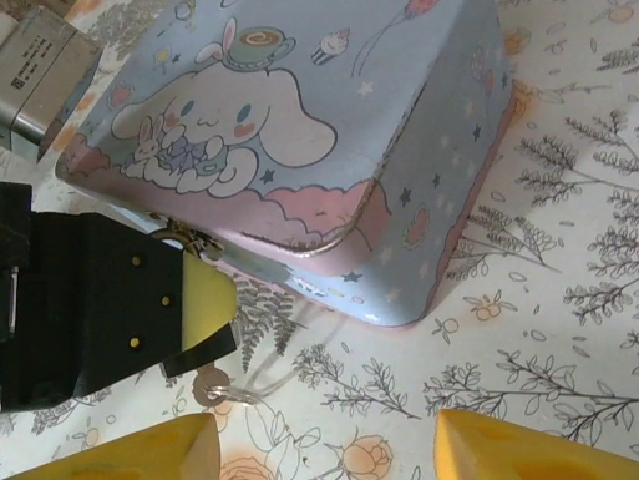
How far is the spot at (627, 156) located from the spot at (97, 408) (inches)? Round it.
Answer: Roughly 11 in in a straight line.
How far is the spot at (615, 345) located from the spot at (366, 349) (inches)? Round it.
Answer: Roughly 3 in in a straight line.
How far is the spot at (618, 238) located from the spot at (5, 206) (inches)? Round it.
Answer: Roughly 8 in in a straight line.
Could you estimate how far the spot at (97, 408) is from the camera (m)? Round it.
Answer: About 0.25 m.
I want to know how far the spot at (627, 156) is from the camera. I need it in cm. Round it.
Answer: The camera is 18 cm from the spot at (627, 156).
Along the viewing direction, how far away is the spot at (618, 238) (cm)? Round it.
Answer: Somewhere near 17 cm.
